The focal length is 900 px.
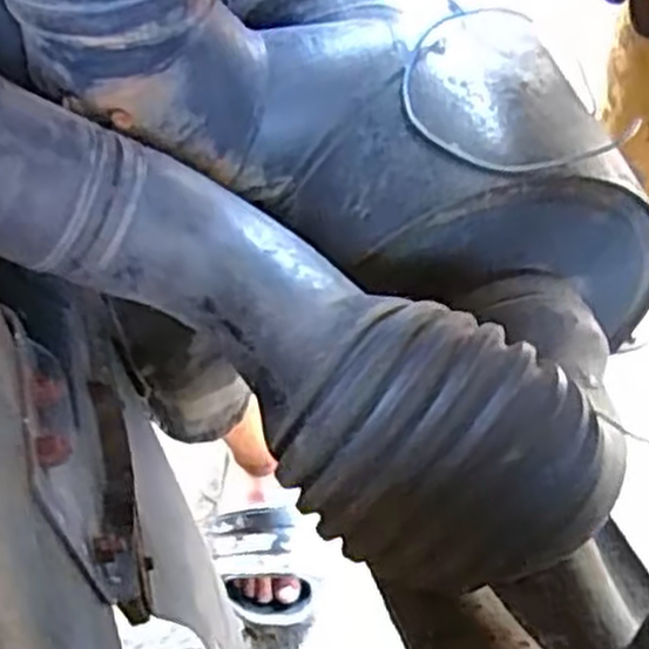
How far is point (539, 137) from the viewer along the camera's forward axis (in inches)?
21.03

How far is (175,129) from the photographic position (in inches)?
19.69

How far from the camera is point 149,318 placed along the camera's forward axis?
707 mm

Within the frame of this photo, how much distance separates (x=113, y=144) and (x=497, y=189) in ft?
0.653

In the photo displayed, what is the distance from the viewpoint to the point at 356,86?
1.750ft

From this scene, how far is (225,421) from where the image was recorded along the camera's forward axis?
811 millimetres

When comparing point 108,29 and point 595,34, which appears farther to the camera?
point 595,34

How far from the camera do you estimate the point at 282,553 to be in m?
0.995

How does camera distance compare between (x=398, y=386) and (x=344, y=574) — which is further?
(x=344, y=574)

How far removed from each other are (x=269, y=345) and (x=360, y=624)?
2.109 feet

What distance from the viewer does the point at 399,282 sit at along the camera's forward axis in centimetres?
50.5

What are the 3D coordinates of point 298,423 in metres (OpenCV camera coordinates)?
(-0.012, 0.045, 0.411)

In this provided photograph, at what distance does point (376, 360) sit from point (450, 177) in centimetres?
13.0

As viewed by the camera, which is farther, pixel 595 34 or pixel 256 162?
pixel 595 34

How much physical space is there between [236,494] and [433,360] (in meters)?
0.720

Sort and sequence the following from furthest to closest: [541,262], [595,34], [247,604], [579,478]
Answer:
1. [247,604]
2. [595,34]
3. [541,262]
4. [579,478]

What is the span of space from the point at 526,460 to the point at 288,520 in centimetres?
64.0

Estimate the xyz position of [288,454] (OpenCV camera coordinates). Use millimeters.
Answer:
(-17, 61, 421)

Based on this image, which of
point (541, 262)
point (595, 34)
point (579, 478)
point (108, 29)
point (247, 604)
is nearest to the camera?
point (579, 478)

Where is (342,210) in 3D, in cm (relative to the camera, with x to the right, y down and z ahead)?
(1.0, -6.3, 51.1)

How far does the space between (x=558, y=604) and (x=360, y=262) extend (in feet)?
0.929

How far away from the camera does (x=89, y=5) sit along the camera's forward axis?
43.2 cm

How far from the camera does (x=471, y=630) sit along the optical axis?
58.0cm
